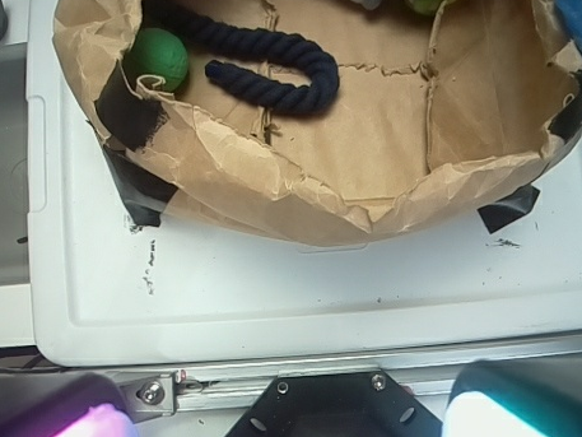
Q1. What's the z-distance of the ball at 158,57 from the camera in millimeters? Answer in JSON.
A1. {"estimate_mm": 256}

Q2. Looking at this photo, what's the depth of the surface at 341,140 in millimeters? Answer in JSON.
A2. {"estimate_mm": 267}

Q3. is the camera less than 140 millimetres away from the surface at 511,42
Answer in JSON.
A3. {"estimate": false}

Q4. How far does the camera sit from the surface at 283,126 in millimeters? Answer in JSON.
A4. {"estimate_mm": 269}

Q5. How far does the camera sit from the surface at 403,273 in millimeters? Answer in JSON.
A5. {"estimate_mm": 260}

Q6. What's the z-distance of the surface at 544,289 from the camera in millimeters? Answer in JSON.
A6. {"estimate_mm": 258}

